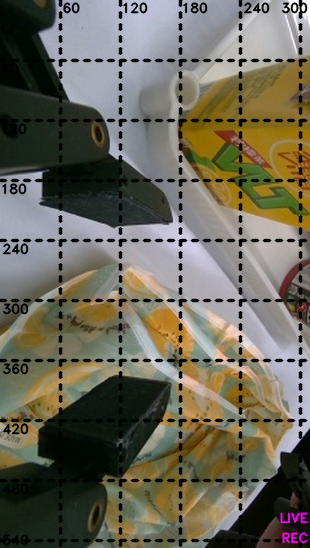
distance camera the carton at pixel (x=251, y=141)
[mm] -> 120 millimeters.
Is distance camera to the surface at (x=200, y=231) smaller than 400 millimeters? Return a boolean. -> True
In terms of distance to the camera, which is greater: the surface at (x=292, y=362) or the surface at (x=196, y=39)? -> The surface at (x=292, y=362).
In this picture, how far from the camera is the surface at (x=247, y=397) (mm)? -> 260 millimeters.
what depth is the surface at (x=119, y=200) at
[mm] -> 75 millimeters.
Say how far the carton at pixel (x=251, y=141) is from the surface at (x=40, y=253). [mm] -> 128 millimeters.
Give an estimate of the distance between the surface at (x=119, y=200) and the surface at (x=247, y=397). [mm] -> 248 millimeters.
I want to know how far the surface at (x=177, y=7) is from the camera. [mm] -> 156 millimeters.
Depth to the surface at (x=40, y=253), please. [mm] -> 168 millimeters.
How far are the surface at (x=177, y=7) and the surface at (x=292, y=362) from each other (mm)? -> 380 millimeters.
